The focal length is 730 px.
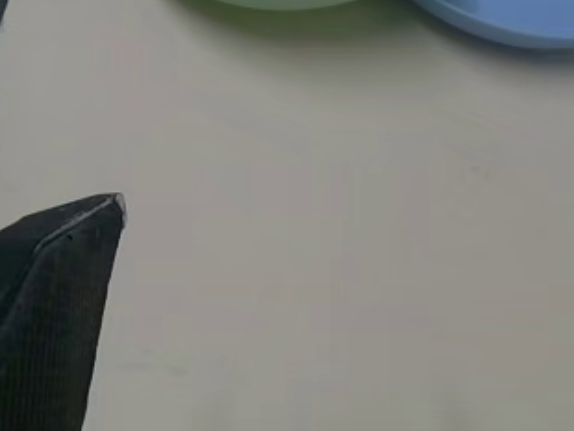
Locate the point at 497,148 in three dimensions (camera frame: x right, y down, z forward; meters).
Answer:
(0.106, -0.034, 0.369)

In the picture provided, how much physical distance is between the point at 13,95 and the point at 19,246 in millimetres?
298

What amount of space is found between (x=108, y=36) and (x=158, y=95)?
0.158 ft

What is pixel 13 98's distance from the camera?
34.9 cm

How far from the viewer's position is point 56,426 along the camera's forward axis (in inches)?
3.15

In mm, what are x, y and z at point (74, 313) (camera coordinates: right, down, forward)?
(-24, 11, 85)

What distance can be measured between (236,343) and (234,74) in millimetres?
147

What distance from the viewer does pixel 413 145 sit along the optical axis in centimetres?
36.4

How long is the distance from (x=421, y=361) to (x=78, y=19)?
0.242m

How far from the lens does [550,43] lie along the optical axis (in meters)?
0.391

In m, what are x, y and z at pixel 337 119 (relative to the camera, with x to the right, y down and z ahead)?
(0.026, -0.048, 0.368)

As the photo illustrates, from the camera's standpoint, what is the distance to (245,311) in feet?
0.989

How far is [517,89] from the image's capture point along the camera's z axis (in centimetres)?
39.6

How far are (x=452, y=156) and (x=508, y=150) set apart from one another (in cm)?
3.1

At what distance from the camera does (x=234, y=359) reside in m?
0.289

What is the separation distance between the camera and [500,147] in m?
0.371

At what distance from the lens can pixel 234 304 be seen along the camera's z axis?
0.303m
